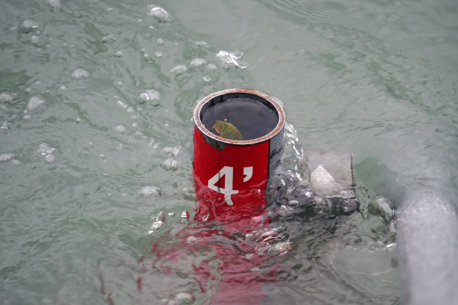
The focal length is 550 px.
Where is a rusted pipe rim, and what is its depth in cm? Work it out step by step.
Pixel: (234, 141)
Opposite edges: (194, 114), (284, 118)
Size in pixels = √((284 − 194)² + (118 − 114)²) = 90 px
Actual size ≈ 11.4 cm
Distance from the camera = focal length × actual size ÷ size in pixels = 550 × 11.4 ÷ 90 = 69.7 cm
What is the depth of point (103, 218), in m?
0.792
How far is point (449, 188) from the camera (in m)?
0.746
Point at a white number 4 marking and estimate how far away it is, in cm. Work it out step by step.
Pixel: (228, 181)
Opposite edges: (213, 190), (252, 167)
Size in pixels = √((252 − 213)² + (190 − 167)²) = 45 px
Actual size ≈ 5.7 cm
Distance from the camera = focal length × actual size ÷ size in pixels = 550 × 5.7 ÷ 45 = 69.7 cm
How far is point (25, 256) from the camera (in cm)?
73.5
